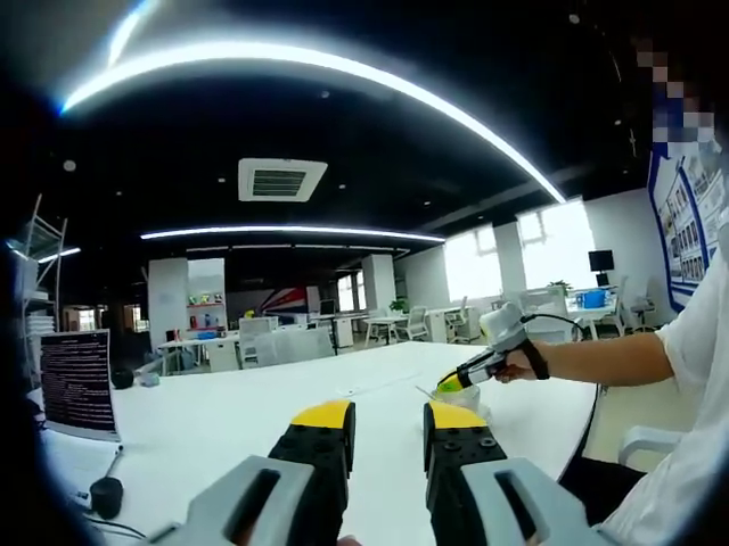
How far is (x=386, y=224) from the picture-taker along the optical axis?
15.591ft

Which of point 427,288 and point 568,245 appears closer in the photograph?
point 568,245

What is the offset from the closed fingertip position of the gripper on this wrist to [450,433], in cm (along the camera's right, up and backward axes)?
(2.8, -0.2, 4.6)

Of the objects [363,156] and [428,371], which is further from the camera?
[363,156]

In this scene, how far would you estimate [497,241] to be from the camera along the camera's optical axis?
16.182 feet

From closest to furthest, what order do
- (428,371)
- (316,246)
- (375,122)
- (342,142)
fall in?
1. (428,371)
2. (375,122)
3. (342,142)
4. (316,246)

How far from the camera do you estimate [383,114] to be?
1814 mm

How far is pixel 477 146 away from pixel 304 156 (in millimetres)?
2047

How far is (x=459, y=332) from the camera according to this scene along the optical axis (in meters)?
5.031

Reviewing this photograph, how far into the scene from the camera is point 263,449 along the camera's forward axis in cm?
34.4

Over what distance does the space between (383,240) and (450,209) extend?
79.74 inches

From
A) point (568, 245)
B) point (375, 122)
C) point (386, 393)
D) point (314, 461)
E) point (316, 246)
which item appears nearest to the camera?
point (314, 461)

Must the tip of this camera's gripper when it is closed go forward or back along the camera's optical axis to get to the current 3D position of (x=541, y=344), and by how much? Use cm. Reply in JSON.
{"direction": "forward", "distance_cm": 22.5}

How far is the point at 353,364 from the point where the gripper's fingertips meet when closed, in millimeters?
947

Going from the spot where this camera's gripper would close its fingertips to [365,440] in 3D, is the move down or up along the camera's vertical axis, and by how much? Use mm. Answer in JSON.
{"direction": "down", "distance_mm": 221}

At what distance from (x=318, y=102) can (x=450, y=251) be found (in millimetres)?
5218

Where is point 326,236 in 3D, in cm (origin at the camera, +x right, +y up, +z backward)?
(-122.6, 130.2, -507.8)

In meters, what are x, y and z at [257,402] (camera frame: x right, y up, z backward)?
(-0.367, -0.315, -0.593)

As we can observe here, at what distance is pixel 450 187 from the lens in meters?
3.427

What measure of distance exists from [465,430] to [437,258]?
6365 mm

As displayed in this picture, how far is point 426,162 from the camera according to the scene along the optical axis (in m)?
2.724

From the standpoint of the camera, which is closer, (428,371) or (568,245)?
(428,371)

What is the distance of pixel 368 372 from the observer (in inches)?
34.76

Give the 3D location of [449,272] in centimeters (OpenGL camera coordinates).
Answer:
(178.8, 61.2, -624.6)

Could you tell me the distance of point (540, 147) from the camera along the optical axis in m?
2.231

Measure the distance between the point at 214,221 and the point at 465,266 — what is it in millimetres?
5543

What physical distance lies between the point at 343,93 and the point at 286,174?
1.057 metres
